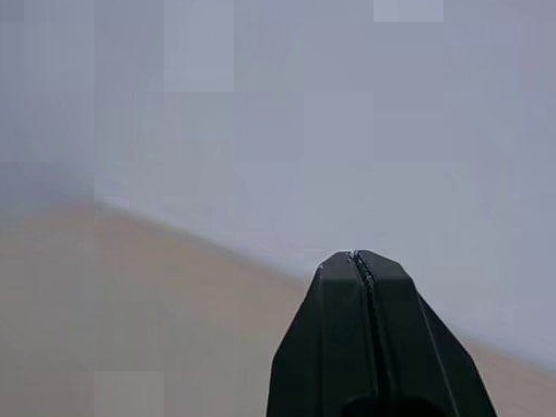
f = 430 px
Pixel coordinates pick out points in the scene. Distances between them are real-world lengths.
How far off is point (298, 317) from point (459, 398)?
2.9 cm
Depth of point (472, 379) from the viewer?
6.2 cm
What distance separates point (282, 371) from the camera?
6.7 cm
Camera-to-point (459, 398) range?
6.0 cm
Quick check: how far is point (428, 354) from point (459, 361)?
0.5 cm
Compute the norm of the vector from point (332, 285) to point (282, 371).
1.7 cm
